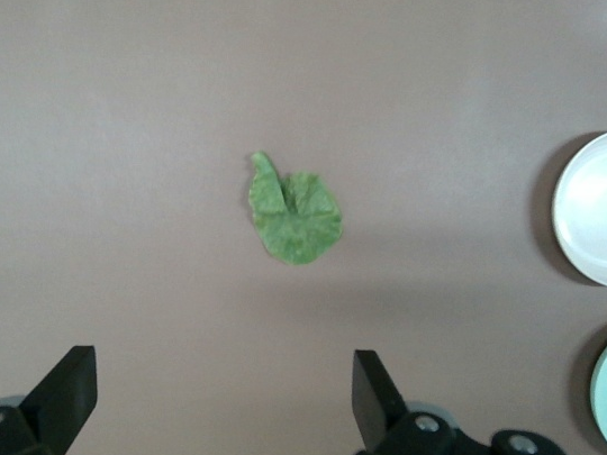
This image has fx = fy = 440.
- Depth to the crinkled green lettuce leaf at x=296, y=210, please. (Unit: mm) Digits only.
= 535
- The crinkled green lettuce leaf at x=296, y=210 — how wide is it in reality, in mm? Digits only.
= 97
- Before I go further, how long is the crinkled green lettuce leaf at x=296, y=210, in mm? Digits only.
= 142
